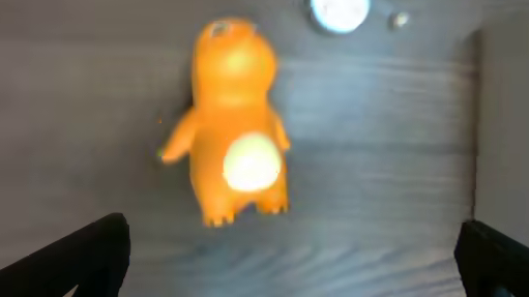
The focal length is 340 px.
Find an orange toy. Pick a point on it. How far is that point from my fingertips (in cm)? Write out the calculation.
Where the fingertips would meet: pixel (292, 230), depth ≈ 9.5 cm
Orange toy: pixel (234, 121), depth ≈ 21.6 cm
Ahead = object depth - fingertip depth = 21.6 - 9.5 = 12.1 cm
Right of the fingertips ≈ -3.9 cm
Down from the fingertips ≈ -2.7 cm
Total distance = √(ahead² + right² + down²) = √(12.1² + (-3.9)² + (-2.7)²) = 13.0 cm
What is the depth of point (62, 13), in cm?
26.5
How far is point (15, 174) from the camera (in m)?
0.27
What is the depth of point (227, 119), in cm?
21.6
